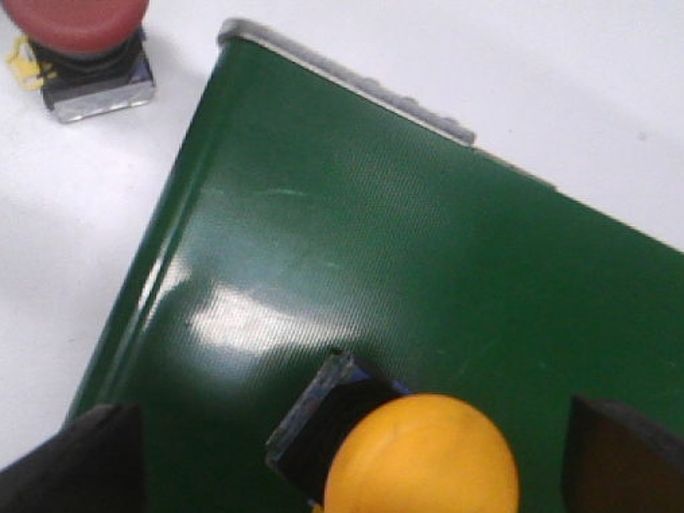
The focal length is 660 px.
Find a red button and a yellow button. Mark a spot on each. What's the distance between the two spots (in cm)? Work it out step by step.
Red button: pixel (65, 26), depth ≈ 17.0 cm
Yellow button: pixel (422, 490), depth ≈ 12.6 cm
Gap across the image ≈ 13.7 cm
Depth gap = 17.0 − 12.6 = 4.4 cm
Straight-line distance = √(gap across the image² + depth gap²) = √(13.7² + 4.4²) = 14.4 cm
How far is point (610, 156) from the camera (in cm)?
29.6
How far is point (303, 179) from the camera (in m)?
0.190
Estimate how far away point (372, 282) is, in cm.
19.6
